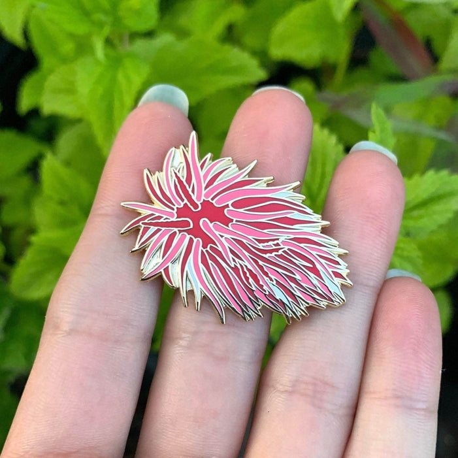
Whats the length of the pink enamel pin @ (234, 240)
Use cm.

4.4 cm.

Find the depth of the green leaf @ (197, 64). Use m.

0.158 m.

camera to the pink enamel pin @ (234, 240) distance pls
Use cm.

14.3 cm.

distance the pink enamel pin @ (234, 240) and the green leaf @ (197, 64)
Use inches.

1.5 in.

